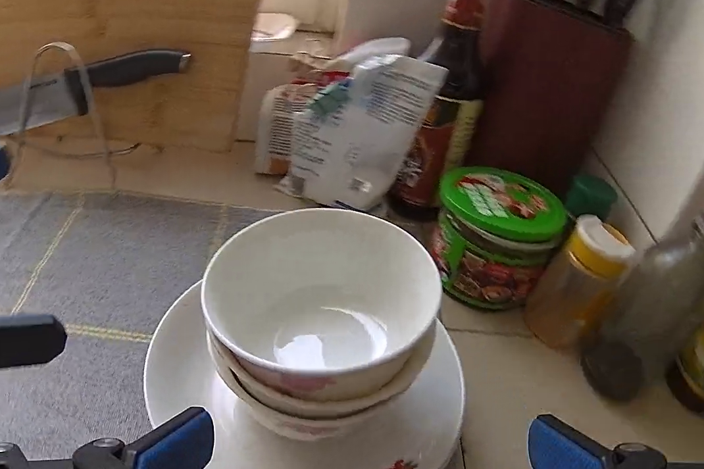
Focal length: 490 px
To tow the green-lidded jar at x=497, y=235 toward the nearer side edge of the picture, do you pull it right? Format: JSON -> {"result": "yes"}
If a pan meant to centre the green-lidded jar went the right way but far too far, which edge of the view would the green-lidded jar drift toward, right or left? Format: JSON -> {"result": "left"}
